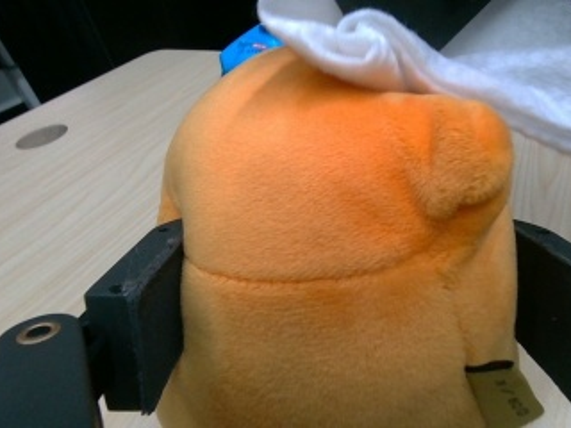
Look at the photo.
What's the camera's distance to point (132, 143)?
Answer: 36.5 centimetres.
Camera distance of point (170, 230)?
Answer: 8.3 centimetres.
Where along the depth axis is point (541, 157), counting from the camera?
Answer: 25.5 centimetres.
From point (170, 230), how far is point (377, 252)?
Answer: 4.5 centimetres.
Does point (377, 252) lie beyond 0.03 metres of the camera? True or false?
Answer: True.
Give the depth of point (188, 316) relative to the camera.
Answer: 7.5 centimetres.
